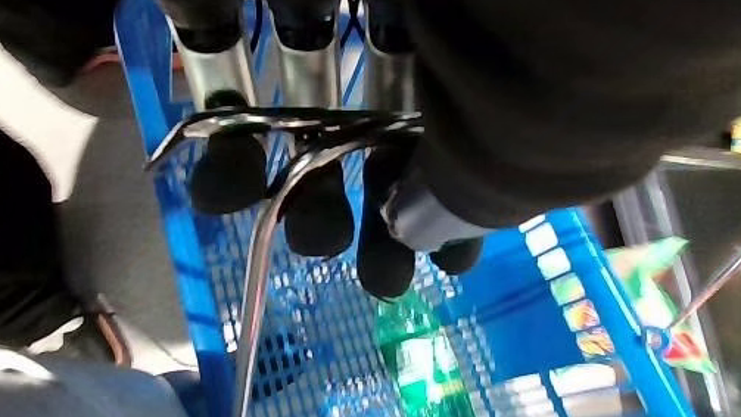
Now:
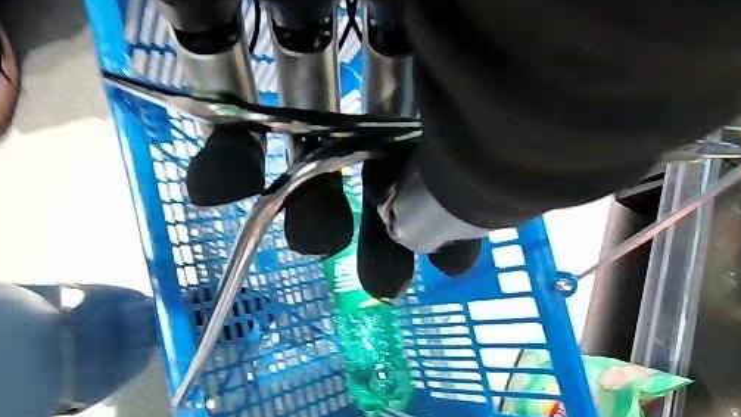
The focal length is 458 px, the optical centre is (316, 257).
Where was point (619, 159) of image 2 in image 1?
on the gripper
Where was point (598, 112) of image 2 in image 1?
on the gripper
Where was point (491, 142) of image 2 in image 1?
on the gripper
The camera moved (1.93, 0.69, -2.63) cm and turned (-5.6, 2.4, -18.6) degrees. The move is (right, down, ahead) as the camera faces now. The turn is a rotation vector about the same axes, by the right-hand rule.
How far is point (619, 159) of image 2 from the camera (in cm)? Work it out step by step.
In image 1: it moves with the camera, so can't triangulate
Estimated depth ≈ 5.9 cm
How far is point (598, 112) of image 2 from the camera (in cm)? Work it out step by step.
In image 1: it moves with the camera, so can't triangulate
Estimated depth ≈ 5.3 cm
